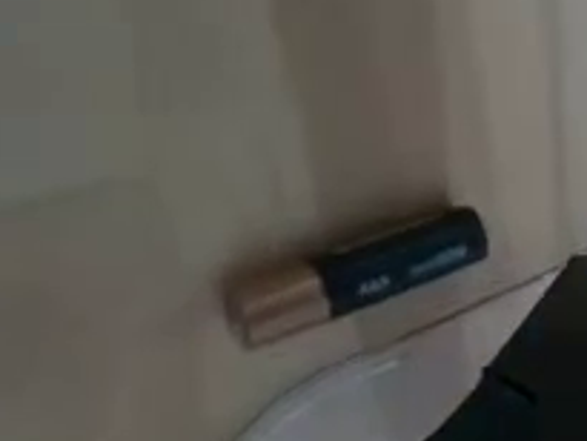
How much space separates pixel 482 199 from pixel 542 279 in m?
0.024

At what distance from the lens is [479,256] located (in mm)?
157

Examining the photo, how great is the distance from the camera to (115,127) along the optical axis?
5.26 inches

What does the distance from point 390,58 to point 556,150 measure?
4.0 cm

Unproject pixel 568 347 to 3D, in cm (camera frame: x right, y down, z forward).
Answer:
(2.3, 1.1, 7.7)

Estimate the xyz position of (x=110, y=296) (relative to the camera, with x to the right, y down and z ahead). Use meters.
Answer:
(-0.025, 0.010, 0.143)

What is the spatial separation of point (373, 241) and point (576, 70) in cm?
4.9

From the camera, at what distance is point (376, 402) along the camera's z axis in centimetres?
17.0

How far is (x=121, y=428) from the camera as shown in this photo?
152mm

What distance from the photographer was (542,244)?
173mm

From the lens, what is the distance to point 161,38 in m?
0.131

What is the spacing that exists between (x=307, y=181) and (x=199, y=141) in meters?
0.019

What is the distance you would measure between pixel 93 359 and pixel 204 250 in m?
0.022

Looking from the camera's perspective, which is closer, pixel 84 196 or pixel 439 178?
pixel 84 196

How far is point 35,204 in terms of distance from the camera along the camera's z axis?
0.134 m

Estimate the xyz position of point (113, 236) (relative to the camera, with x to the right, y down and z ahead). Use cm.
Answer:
(-2.4, 0.2, 13.9)

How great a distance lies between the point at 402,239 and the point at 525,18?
1.68 inches

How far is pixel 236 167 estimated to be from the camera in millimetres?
143

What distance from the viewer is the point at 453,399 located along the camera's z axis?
17.7cm
